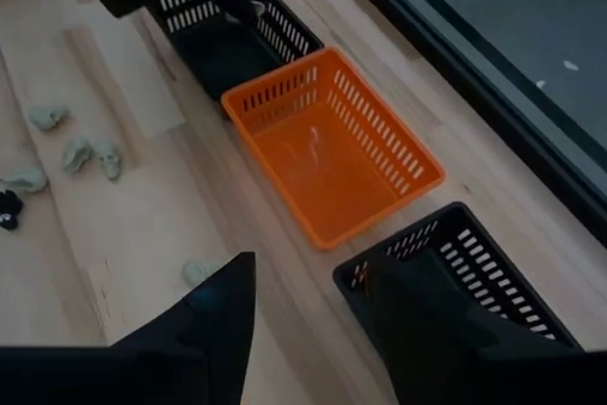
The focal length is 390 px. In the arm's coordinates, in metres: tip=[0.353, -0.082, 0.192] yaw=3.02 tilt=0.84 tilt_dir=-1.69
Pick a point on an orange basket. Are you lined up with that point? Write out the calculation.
Orange basket: at (349, 167)
Where the gripper would land if it went straight down: (286, 352)
Gap right in the image: about 0.059 m
Gap up in the image: about 0.155 m
Image right, in the arm's axes = (cos(yaw), sin(yaw)) = (cos(3.02), sin(3.02)) = (-0.993, 0.121)
Image up, in the arm's axes = (-sin(yaw), cos(yaw)) = (-0.121, -0.993)
Move = gap right * image right + gap up * image up = 0.059 * (-0.993, 0.121) + 0.155 * (-0.121, -0.993) = (-0.077, -0.147) m
New position = tip + move = (0.353, -0.082) + (-0.077, -0.147) = (0.276, -0.229) m
Distance to move = sqrt((-0.077)^2 + (-0.147)^2) = 0.166 m
Lined up (within 0.02 m)? 0.166 >= 0.02, so no
